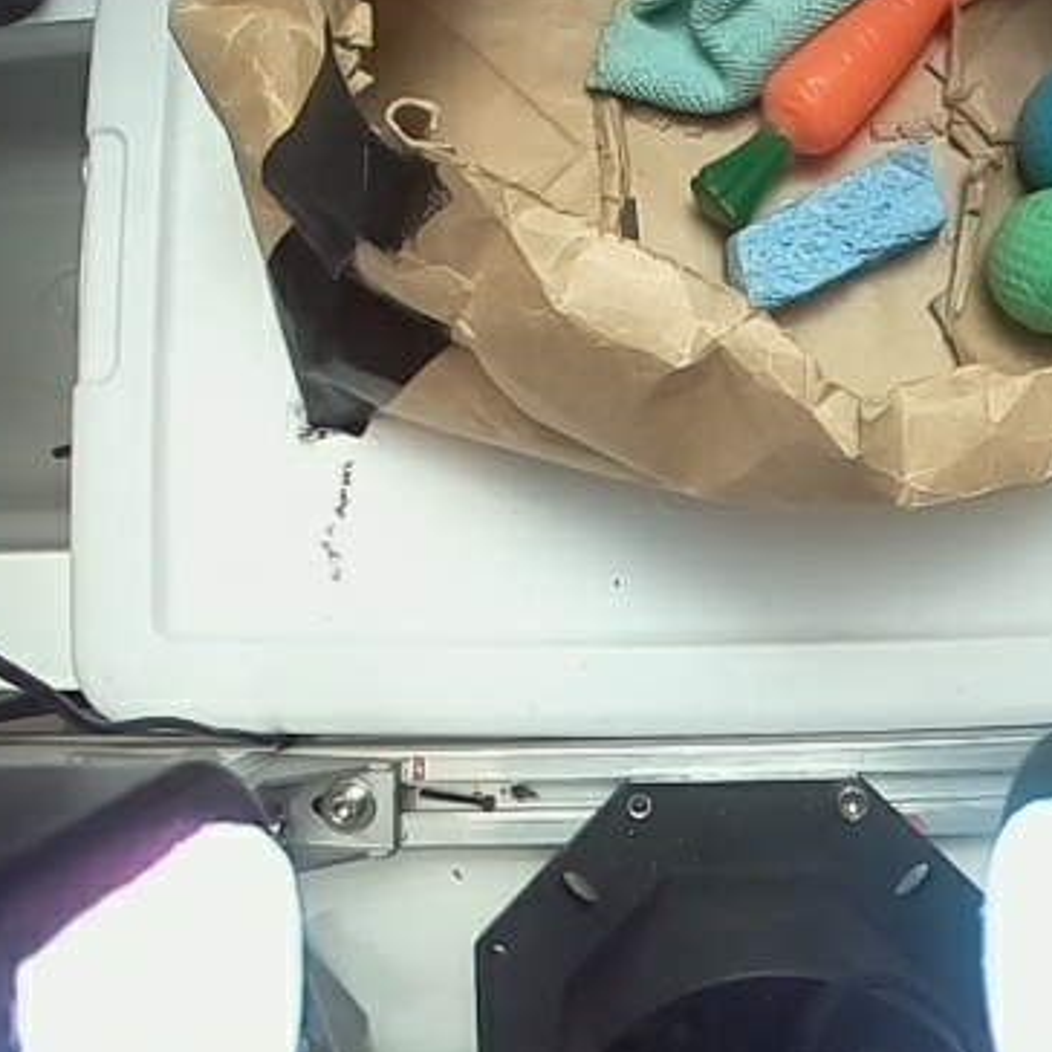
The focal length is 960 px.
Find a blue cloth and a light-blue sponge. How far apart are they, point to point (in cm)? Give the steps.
Blue cloth: pixel (703, 27), depth ≈ 28.1 cm
Light-blue sponge: pixel (877, 209), depth ≈ 27.6 cm
Gap across the image ≈ 7.5 cm
Depth gap = 28.1 - 27.6 = 0.5 cm
Straight-line distance = sqrt(gap across the image^2 + depth gap^2) = sqrt(7.5^2 + 0.5^2) = 7.5 cm
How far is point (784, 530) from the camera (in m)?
0.278
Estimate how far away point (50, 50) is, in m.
0.309
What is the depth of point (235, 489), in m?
0.282
